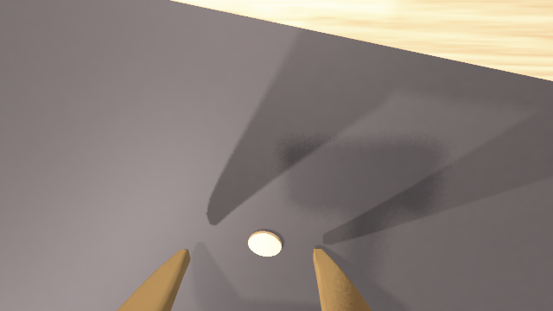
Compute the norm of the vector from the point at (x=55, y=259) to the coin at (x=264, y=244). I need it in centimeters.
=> 15.0 cm
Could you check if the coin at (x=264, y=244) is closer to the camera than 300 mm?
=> Yes
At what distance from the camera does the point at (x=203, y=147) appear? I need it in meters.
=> 0.110 m
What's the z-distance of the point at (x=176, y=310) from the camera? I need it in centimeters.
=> 18.9 cm
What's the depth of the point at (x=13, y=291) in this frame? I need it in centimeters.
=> 20.6 cm
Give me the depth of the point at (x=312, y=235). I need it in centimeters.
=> 13.0 cm
